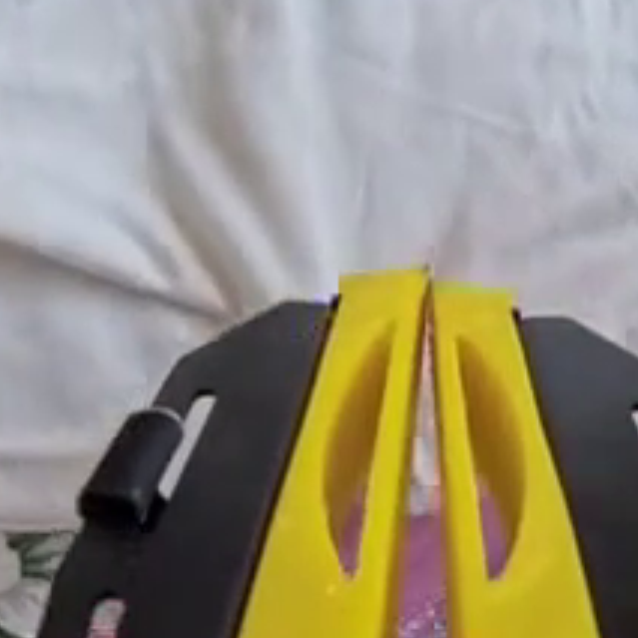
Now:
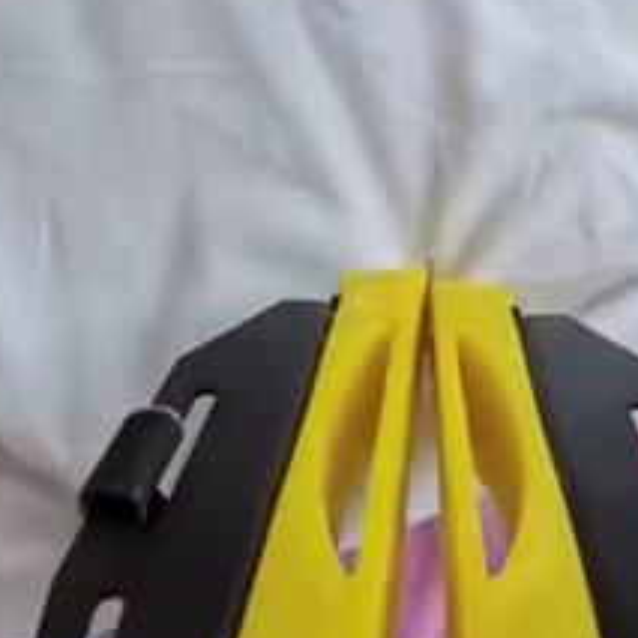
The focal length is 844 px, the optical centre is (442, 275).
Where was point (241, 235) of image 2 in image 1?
[494, 246]
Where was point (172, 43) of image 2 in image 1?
[479, 96]
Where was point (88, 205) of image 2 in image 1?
[397, 193]
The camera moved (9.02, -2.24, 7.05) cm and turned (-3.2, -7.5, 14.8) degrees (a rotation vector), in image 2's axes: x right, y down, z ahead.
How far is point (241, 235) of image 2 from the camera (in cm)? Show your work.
Match in image 1: (494, 246)
Lens distortion: small
Corrected for the turn = (494, 246) rotated by (3.2, 7.5, -14.8) degrees = (590, 171)
Disparity in x = 590 − 241 = 349 px
Pixels from centre = 590 − 442 = 148 px
Depth = (focal length × move right − pixels from centre × move ahead) / disparity = (844 × 9.02 − 148 × 7.05) / 349 = (7612.88 − 1043.4) / 349 = 6569.48 / 349 = 18.8 cm
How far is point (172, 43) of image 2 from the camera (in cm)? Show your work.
Match in image 1: (479, 96)
Lens distortion: too large to triangulate
Estimated depth ≈ 18.4 cm
